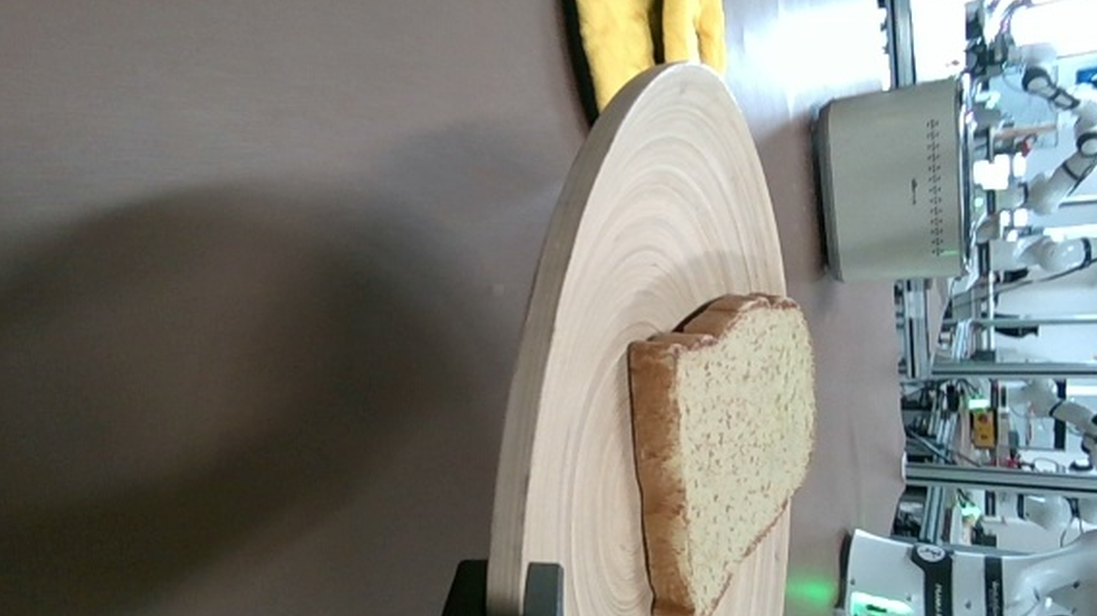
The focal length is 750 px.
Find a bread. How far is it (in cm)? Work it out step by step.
Position in the image: (723, 450)
Opposite edges: (714, 299), (736, 574)
Size in the image = sqrt((736 - 714)**2 + (574 - 299)**2) = 276 px
Real size ~ 11.2 cm
Depth = focal length * real size / size in the image = 750 * 11.2 / 276 = 30.4 cm
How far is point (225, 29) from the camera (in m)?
0.252
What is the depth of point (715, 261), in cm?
30.5
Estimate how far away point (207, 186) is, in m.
0.245
